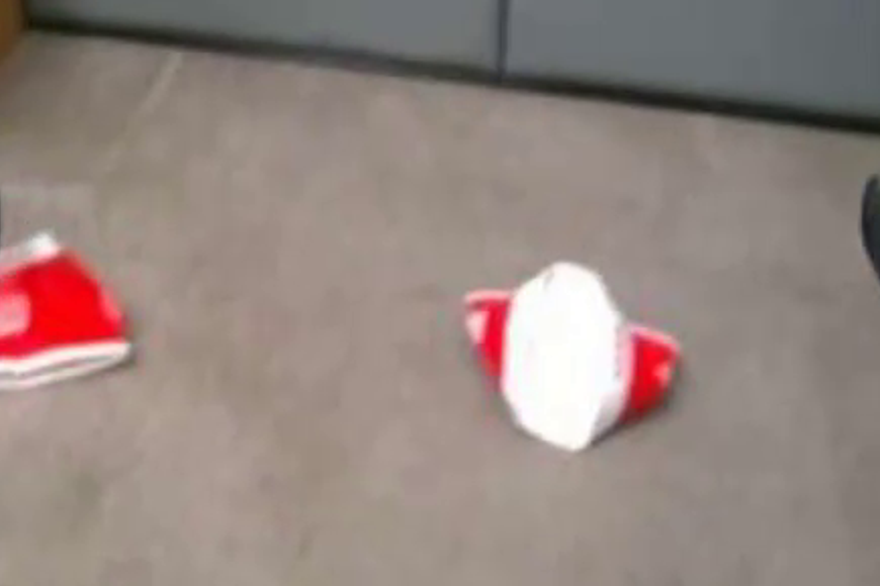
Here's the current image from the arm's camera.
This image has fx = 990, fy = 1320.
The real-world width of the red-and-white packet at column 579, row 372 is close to 9 centimetres.
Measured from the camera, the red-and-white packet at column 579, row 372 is 69 centimetres away.
